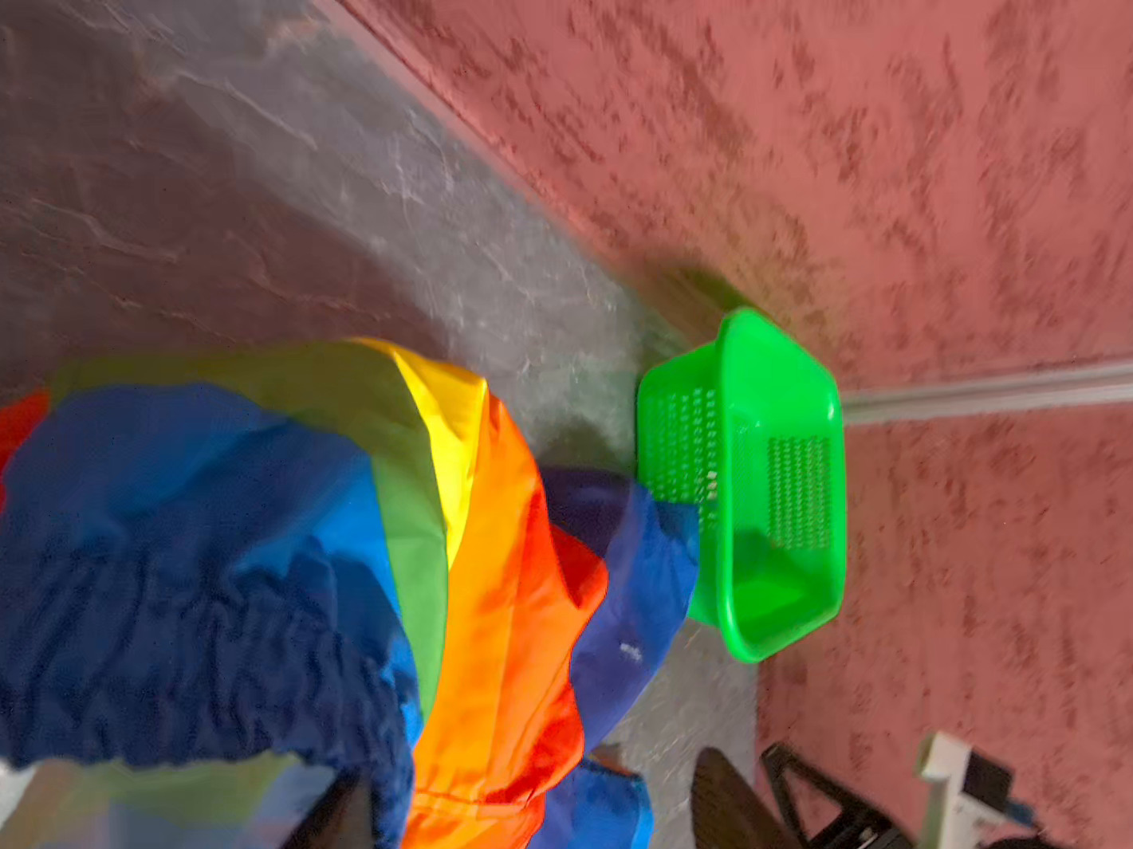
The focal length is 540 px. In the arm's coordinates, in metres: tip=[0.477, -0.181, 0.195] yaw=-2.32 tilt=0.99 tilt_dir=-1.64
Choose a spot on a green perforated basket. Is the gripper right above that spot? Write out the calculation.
Green perforated basket: at (704, 420)
Where the gripper would land: (411, 738)
Error right in the picture ≈ 0.321 m
Error up in the picture ≈ 0.116 m
Picture right, in the arm's axes = (cos(yaw), sin(yaw)) = (cos(-2.32), sin(-2.32)) = (-0.681, -0.732)
Picture up, in the arm's axes = (-sin(yaw), cos(yaw)) = (0.732, -0.681)
Move = error right × picture right + error up × picture up = 0.321 × (-0.681, -0.732) + 0.116 × (0.732, -0.681) = (-0.134, -0.314) m
Goal = tip + move = (0.477, -0.181) + (-0.134, -0.314) = (0.343, -0.495) m
Distance to move = √((-0.134)² + (-0.314)²) = 0.341 m
Lined up (within 0.02 m)? 0.341 ≥ 0.02, so no
